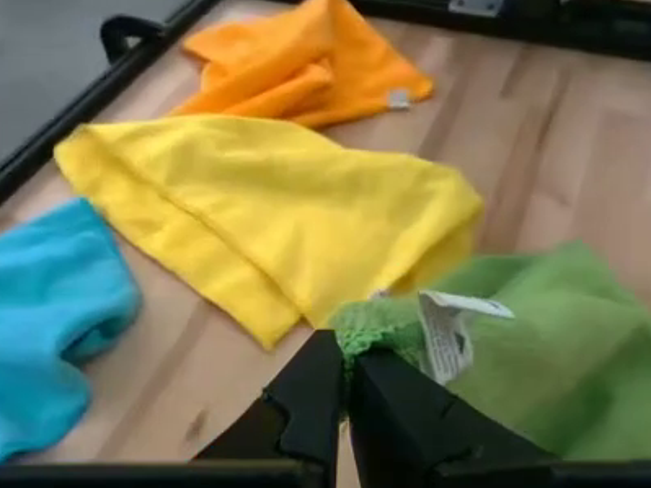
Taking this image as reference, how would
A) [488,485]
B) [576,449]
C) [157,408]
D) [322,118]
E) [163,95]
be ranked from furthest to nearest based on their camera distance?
1. [163,95]
2. [322,118]
3. [157,408]
4. [576,449]
5. [488,485]

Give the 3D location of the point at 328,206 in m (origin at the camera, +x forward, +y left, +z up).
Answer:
(0.404, -0.002, 0.028)

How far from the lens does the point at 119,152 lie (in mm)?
450

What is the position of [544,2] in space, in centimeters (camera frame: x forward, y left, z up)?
(52.6, -21.0, 23.3)

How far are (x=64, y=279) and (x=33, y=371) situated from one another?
3.35 inches

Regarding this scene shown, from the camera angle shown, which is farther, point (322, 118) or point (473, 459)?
point (322, 118)

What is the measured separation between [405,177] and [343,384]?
0.32m

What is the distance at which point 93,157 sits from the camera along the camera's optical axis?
18.13 inches

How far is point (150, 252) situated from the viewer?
0.41m

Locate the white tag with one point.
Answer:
(447, 330)

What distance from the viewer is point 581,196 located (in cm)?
41.9

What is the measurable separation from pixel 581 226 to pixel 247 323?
256 mm

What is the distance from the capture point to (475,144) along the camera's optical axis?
465 millimetres

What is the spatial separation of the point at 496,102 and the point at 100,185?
363 millimetres

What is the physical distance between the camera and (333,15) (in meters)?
0.57

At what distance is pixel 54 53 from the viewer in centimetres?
231.3

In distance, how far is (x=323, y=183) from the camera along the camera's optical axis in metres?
0.41

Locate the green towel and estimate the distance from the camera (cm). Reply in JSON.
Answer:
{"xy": [374, 328], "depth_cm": 10.0}

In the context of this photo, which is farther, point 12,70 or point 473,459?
point 12,70
